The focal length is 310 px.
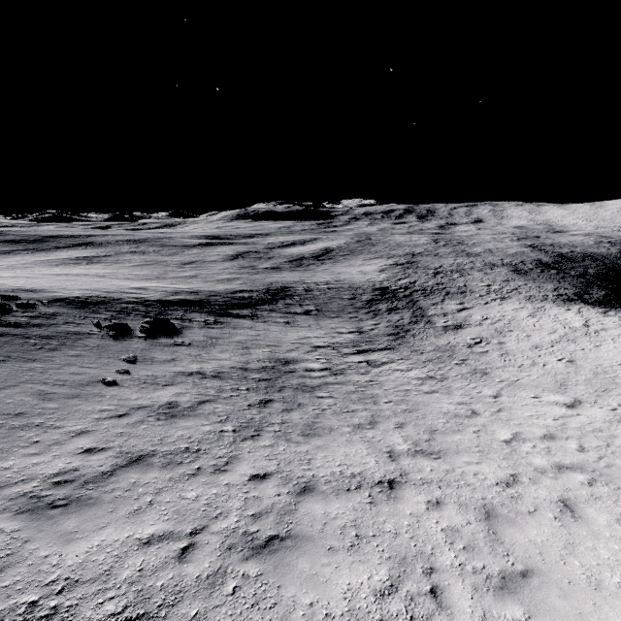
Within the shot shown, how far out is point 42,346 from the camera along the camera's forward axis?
1398cm

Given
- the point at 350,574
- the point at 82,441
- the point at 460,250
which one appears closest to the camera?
the point at 350,574

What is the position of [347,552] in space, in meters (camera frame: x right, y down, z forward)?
(0.67, 4.36, 5.59)

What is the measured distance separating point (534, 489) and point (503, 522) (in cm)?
202

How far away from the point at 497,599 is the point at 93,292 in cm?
3061

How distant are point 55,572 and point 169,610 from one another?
187 centimetres

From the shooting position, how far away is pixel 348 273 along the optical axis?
51.1 m

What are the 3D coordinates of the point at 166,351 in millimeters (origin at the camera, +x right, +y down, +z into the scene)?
(-7701, 2204, 16594)

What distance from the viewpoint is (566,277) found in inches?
1806

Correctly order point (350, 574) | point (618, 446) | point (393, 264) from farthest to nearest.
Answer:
point (393, 264) > point (618, 446) > point (350, 574)

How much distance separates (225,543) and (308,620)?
1841 mm

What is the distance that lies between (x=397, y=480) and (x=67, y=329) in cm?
1818

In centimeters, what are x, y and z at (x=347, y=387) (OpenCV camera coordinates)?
(182, 375, 1509)

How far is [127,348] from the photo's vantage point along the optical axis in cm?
1587

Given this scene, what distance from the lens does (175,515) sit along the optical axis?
5.95 metres

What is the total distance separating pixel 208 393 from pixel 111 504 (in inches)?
246

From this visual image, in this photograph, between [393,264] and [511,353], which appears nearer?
[511,353]

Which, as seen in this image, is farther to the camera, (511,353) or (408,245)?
(408,245)

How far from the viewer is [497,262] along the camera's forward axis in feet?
179

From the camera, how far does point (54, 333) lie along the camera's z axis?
16.0m

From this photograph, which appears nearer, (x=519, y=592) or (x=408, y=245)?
(x=519, y=592)

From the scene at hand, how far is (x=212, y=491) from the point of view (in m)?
6.76

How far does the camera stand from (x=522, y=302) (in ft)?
111
